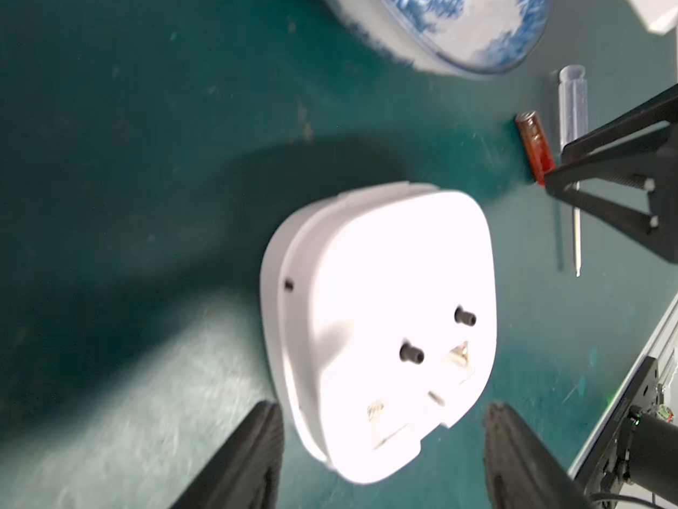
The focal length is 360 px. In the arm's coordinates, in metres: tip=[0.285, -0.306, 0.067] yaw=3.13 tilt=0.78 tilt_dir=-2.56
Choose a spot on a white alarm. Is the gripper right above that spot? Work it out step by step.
White alarm: at (375, 319)
Going straight down, the gripper lands at: (341, 391)
Offset right in the image ≈ 0.013 m
Offset up in the image ≈ 0.018 m
Image right, in the arm's axes = (cos(yaw), sin(yaw)) = (cos(3.13), sin(3.13)) = (-1.000, 0.012)
Image up, in the arm's axes = (-sin(yaw), cos(yaw)) = (-0.012, -1.000)
Move = offset right * image right + offset up * image up = 0.013 * (-1.000, 0.012) + 0.018 * (-0.012, -1.000) = (-0.013, -0.018) m
Target = tip + move = (0.285, -0.306) + (-0.013, -0.018) = (0.272, -0.324) m
Length of the move = sqrt((-0.013)^2 + (-0.018)^2) = 0.022 m
Lined up (within 0.02 m)? 0.022 >= 0.02, so no
